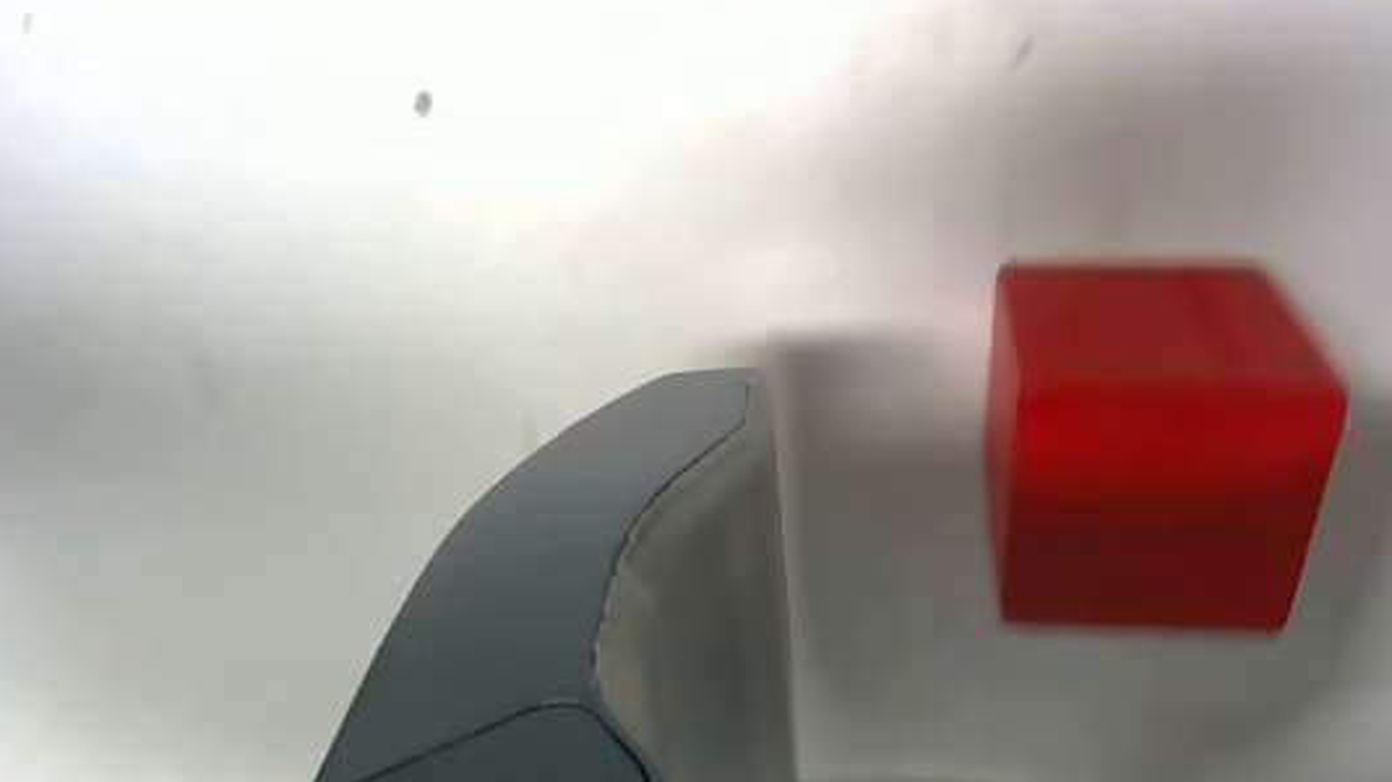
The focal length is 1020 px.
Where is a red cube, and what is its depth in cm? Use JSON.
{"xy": [1163, 400], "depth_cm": 12.5}
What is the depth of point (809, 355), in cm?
17.2
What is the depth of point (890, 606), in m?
0.199
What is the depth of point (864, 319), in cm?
16.7
